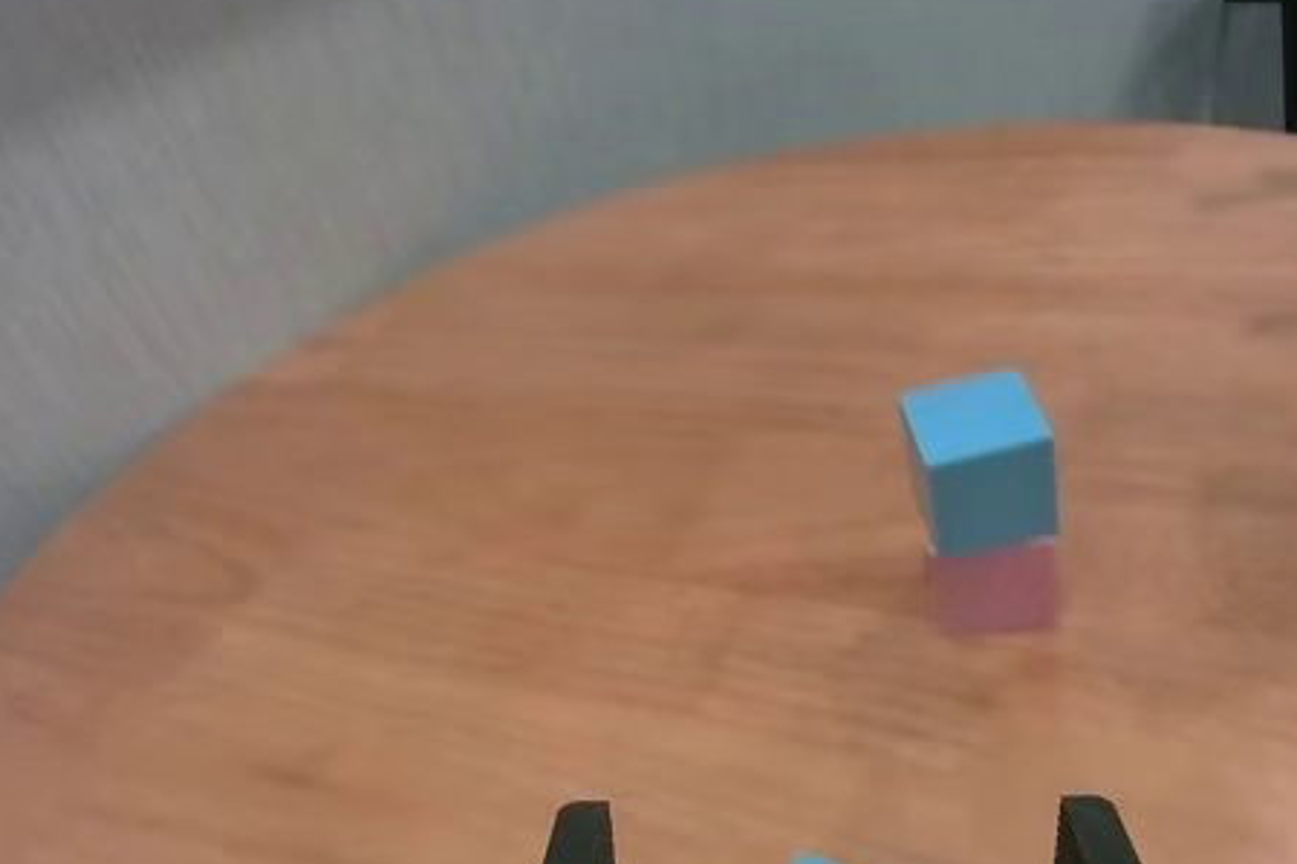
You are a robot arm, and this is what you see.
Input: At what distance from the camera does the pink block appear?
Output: 0.283 m
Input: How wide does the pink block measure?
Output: 0.031 m
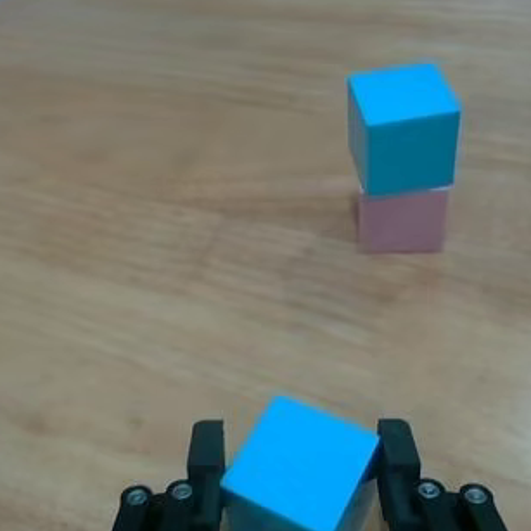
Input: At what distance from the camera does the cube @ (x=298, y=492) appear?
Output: 0.159 m
